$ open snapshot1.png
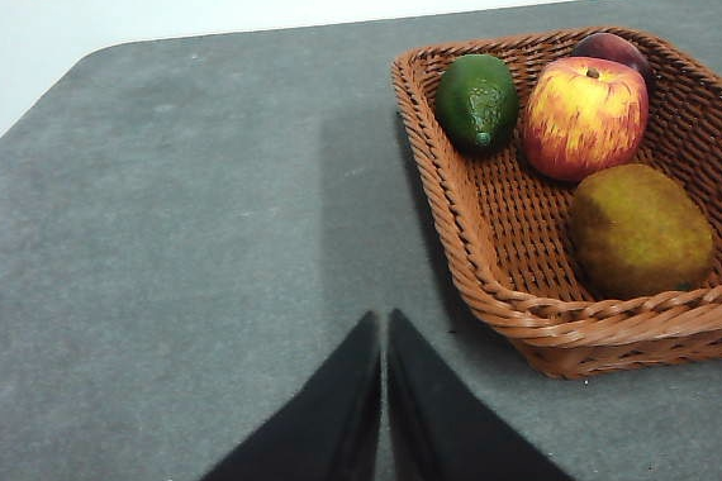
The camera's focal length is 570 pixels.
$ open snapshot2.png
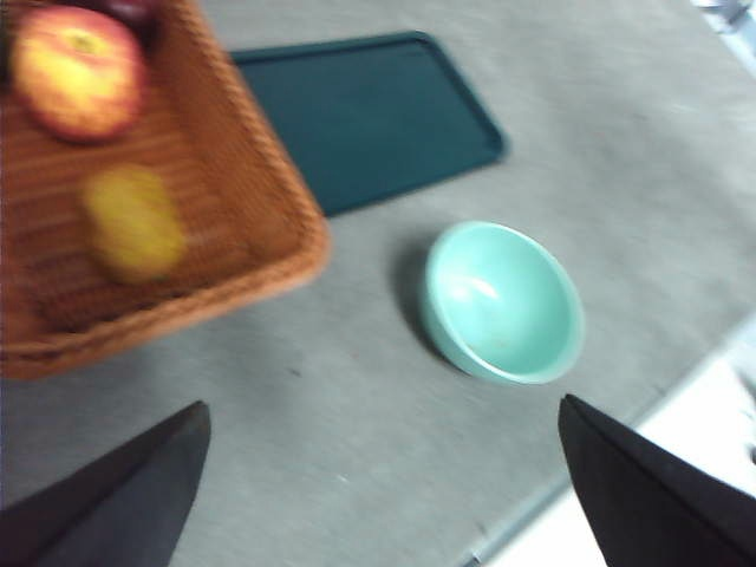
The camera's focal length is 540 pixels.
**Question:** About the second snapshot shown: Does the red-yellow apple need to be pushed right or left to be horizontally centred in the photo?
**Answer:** Right.

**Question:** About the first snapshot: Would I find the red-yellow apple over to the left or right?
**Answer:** Right.

